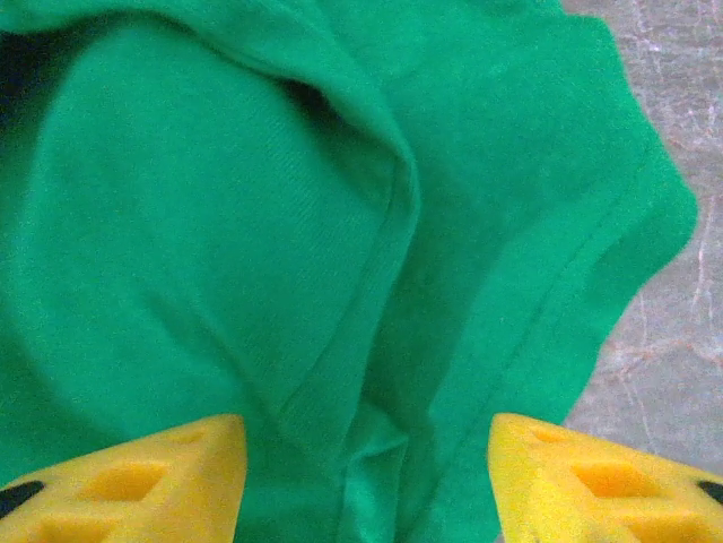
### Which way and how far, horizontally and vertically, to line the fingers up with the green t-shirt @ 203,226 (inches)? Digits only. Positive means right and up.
(-1.4, 1.5)

